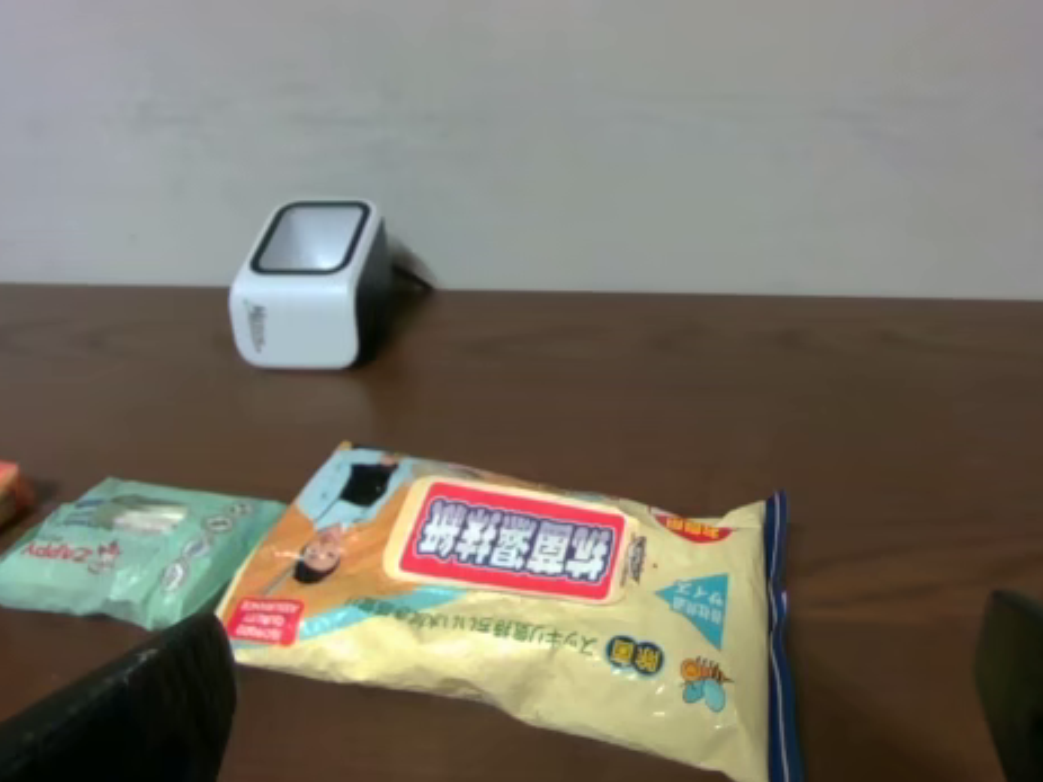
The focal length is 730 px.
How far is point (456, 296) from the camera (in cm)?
60.1
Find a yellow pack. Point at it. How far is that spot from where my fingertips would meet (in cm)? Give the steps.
Where the fingertips would meet: pixel (584, 671), depth ≈ 9.5 cm
Yellow pack: pixel (444, 578), depth ≈ 27.1 cm
Ahead = object depth - fingertip depth = 27.1 - 9.5 = 17.6 cm
Right of the fingertips ≈ -5.2 cm
Down from the fingertips ≈ 3.0 cm
Distance = sqrt(ahead^2 + right^2 + down^2) = sqrt(17.6^2 + (-5.2)^2 + 3.0^2) = 18.6 cm
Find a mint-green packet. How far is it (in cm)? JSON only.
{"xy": [134, 553], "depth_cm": 30.4}
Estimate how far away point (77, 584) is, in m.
0.300
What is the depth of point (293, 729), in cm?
26.8
